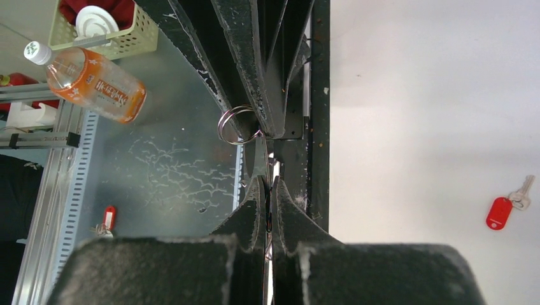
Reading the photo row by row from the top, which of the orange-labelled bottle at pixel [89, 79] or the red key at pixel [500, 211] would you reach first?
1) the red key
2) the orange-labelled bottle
2) the orange-labelled bottle
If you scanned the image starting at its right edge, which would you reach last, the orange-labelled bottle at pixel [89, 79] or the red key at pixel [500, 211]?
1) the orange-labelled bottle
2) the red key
1) the orange-labelled bottle
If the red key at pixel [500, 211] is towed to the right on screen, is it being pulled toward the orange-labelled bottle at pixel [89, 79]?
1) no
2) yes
1) no
